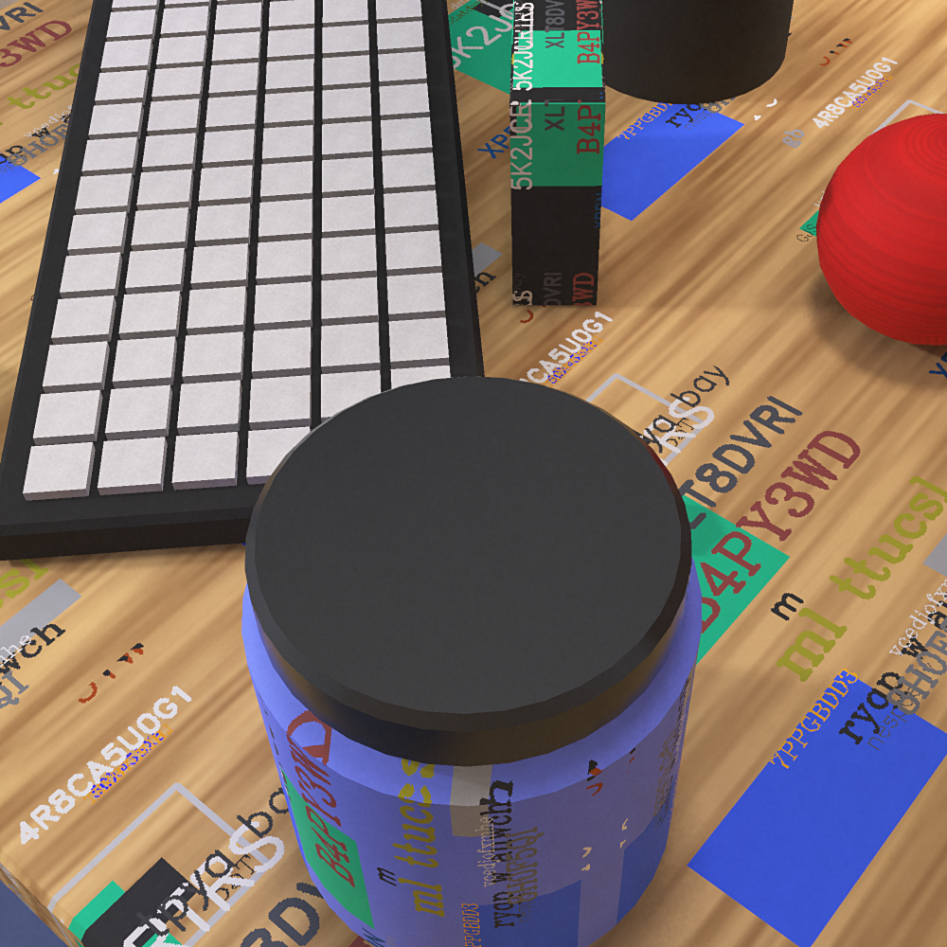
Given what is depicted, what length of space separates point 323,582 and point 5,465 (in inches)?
6.59

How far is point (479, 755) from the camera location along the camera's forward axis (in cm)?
22.5

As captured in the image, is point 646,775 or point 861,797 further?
point 861,797

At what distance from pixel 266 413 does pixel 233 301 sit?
46mm

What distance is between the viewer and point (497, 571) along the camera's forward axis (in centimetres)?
23.6

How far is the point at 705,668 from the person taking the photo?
33.9cm

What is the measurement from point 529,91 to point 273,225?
3.79 inches

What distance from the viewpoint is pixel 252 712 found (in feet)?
1.10

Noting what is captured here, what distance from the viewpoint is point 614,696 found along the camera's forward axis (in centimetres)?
22.6

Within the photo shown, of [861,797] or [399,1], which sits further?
[399,1]

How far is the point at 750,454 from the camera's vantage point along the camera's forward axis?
383 mm

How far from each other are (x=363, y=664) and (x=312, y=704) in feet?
0.04

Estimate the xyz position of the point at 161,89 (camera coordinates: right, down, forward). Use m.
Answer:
(-0.105, -0.129, 0.474)

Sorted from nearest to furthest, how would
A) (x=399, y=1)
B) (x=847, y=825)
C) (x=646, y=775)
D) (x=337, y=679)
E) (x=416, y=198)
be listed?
(x=337, y=679)
(x=646, y=775)
(x=847, y=825)
(x=416, y=198)
(x=399, y=1)

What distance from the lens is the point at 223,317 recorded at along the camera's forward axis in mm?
400

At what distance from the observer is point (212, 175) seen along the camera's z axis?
442mm

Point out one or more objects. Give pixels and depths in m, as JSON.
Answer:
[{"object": "keyboard", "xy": [233, 261], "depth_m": 0.415}, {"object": "box", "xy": [556, 150], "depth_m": 0.379}]

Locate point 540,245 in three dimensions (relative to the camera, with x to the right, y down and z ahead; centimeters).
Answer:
(1.9, -6.5, 40.5)
